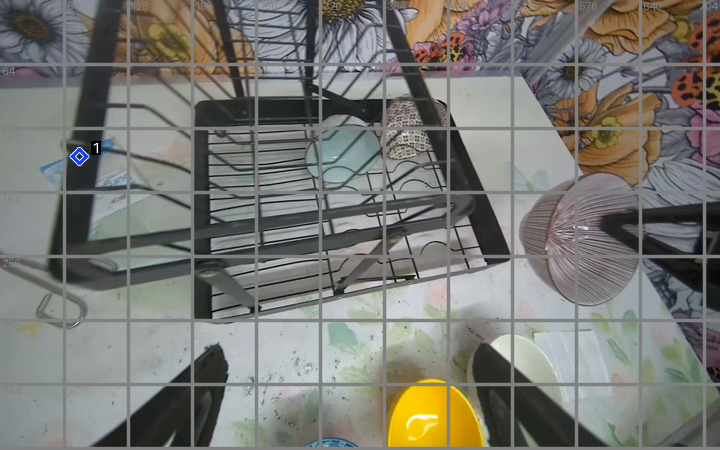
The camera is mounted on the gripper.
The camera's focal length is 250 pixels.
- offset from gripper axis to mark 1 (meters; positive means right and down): (-0.115, -0.061)
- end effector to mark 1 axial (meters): 0.048
